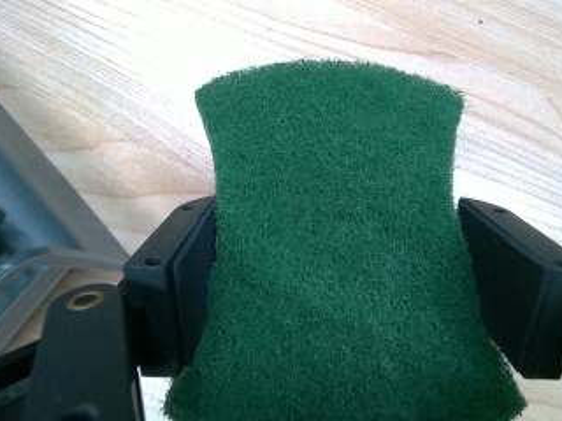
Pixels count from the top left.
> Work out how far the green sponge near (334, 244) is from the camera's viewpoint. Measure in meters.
Roughly 0.079 meters.
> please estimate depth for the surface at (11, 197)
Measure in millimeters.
Its depth is about 114 millimeters.
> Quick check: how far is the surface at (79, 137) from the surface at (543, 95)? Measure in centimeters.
19.7 centimeters or so.
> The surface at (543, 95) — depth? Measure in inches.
It's 6.2 inches away.
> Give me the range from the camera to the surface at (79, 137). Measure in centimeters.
Somewhere near 16.0 centimeters.
